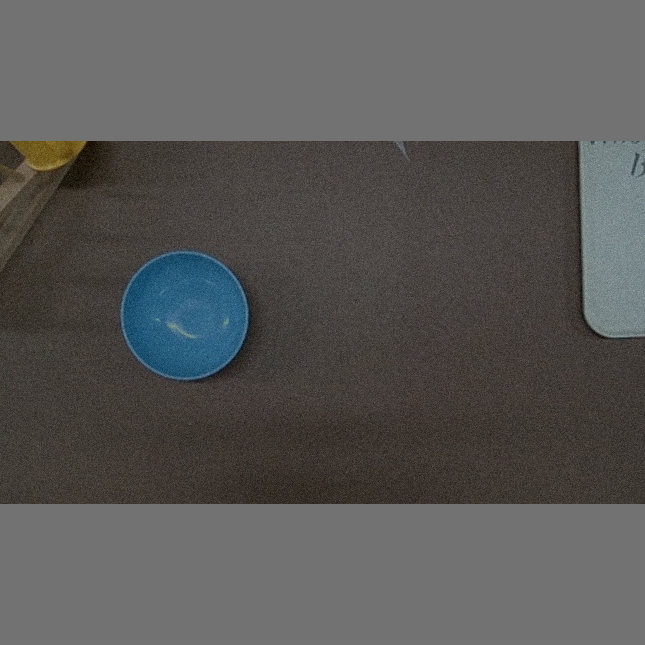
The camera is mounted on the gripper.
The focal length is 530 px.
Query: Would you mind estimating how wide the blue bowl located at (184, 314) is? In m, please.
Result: 0.135 meters
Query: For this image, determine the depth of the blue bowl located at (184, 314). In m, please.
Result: 0.585 meters
